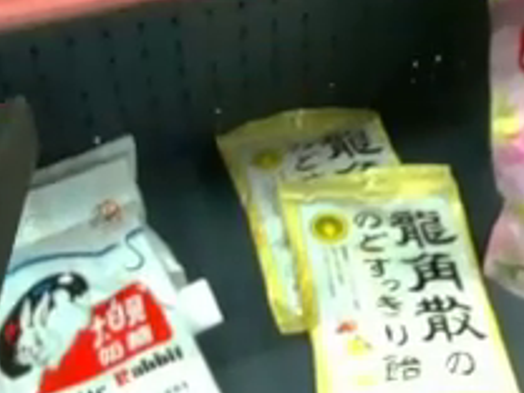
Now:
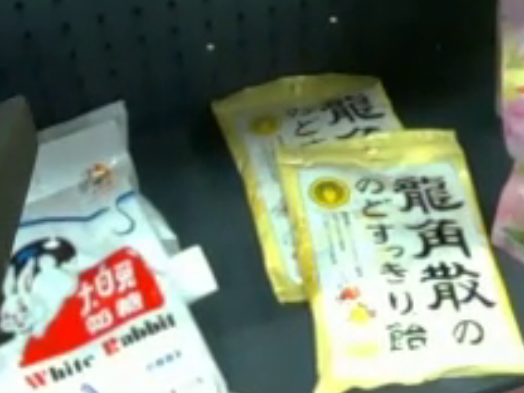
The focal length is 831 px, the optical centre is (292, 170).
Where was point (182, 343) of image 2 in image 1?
[189, 375]
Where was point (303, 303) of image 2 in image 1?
[304, 334]
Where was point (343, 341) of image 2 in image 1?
[342, 372]
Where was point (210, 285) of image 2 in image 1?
[215, 317]
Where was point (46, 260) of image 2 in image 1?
[60, 295]
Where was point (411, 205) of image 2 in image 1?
[407, 239]
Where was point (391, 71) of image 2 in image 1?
[389, 106]
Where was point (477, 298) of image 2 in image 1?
[469, 330]
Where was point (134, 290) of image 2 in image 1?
[144, 324]
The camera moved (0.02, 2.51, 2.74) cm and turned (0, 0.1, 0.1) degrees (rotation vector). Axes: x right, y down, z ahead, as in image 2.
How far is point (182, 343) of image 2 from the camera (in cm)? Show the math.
Match in image 1: (189, 375)
Lens distortion: small
Corrected for the turn = (189, 375) rotated by (0, -0.1, -0.1) degrees = (188, 375)
Disparity in y = 375 - 343 = 32 px
Pixels from centre = 375 - 170 = 205 px
Depth = (focal length × move down - pixels from centre × move ahead) / disparity = (831 × 2.51 - 205 × 2.74) / 32 = (2085.81 - 561.7) / 32 = 1524.11 / 32 = 47.6 cm
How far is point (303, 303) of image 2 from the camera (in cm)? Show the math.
Match in image 1: (304, 334)
Lens distortion: small
Corrected for the turn = (304, 334) rotated by (0, -0.1, -0.1) degrees = (303, 334)
Disparity in y = 334 - 303 = 31 px
Pixels from centre = 334 - 170 = 164 px
Depth = (focal length × move down - pixels from centre × move ahead) / disparity = (831 × 2.51 - 164 × 2.74) / 31 = (2085.81 - 449.36) / 31 = 1636.45 / 31 = 52.8 cm
